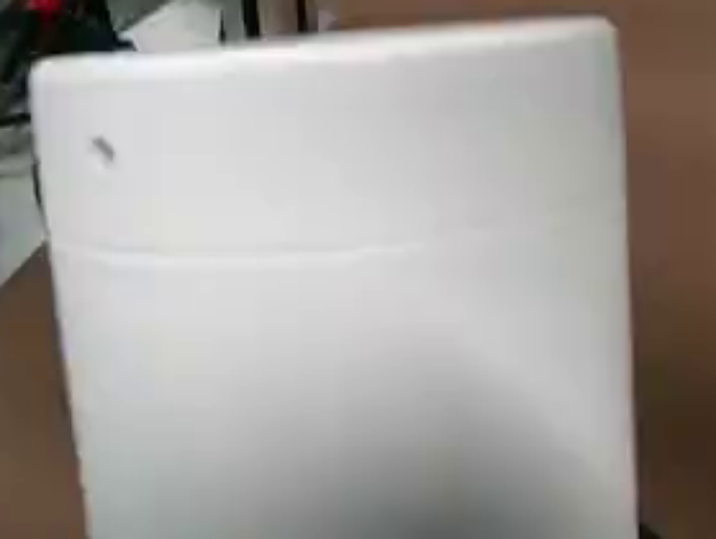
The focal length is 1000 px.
<question>Estimate depth: the oil pot at pixel <360, 360>.
Options: 2.3 inches | 3.3 inches | 1.7 inches</question>
<answer>3.3 inches</answer>
<question>Tell me the distance from the camera to the spot at pixel <712, 424>.
Options: 15.3 inches | 2.5 inches | 8.4 inches | 4.6 inches</question>
<answer>15.3 inches</answer>
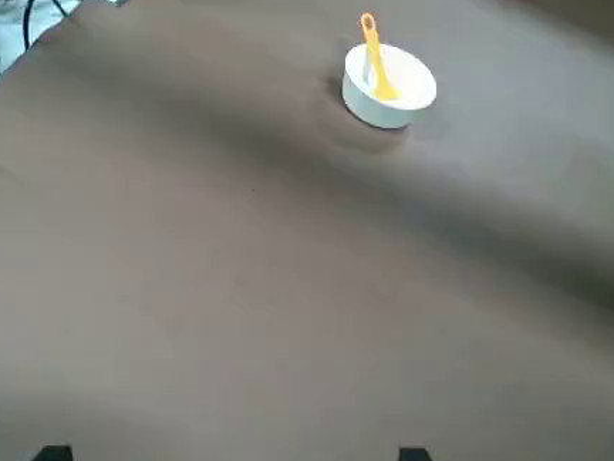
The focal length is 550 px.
<question>Estimate depth: the yellow-orange oil brush at pixel <375, 53>.
Options: 17.9 inches | 44.8 inches | 28.3 inches</question>
<answer>28.3 inches</answer>
<question>Tell me the distance from the camera to the white bowl at pixel <375, 111>.
Options: 27.0 inches | 16.7 inches</question>
<answer>27.0 inches</answer>
